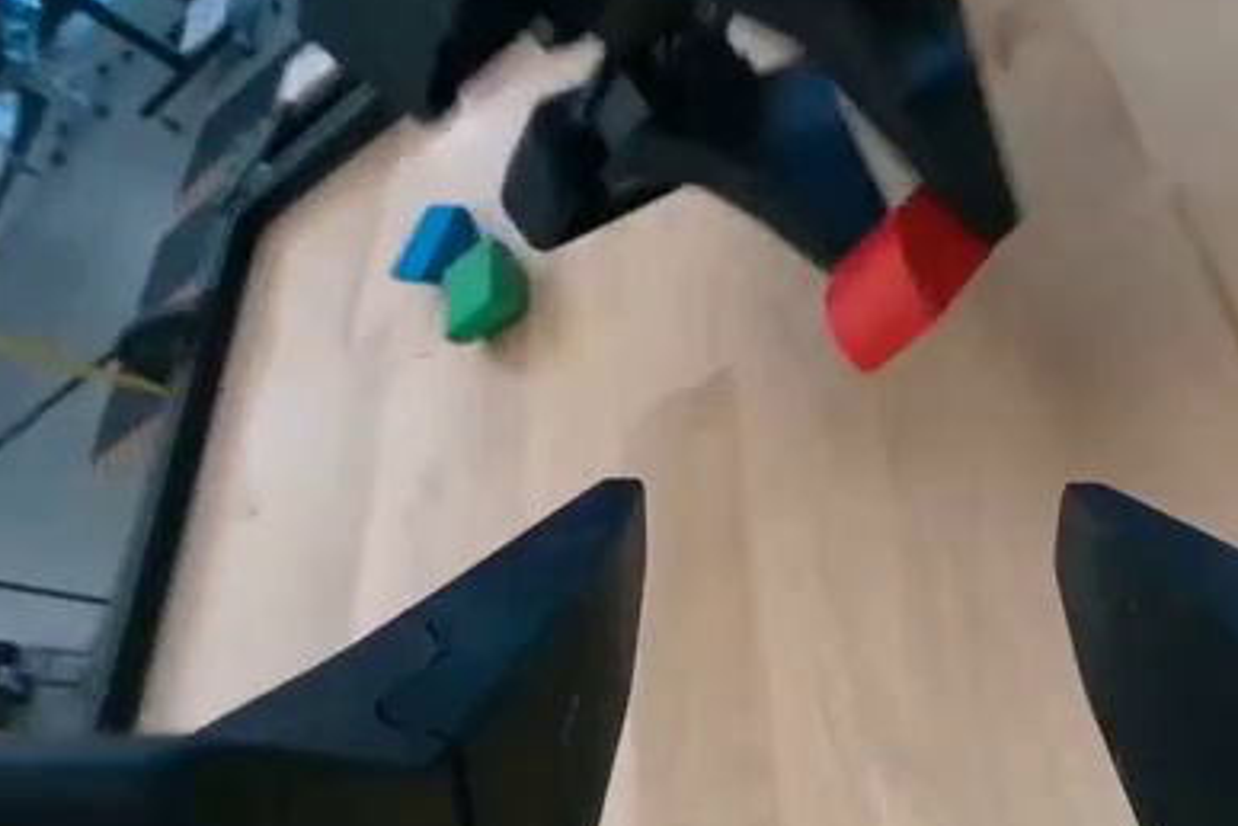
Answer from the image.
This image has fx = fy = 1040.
Between the red block near x=897, y=283 and the green block near x=484, y=280, the object deeper in the scene is the green block.
The breadth of the green block near x=484, y=280 is about 3.8 cm.
The overall length of the red block near x=897, y=283 works out to 3.4 cm.
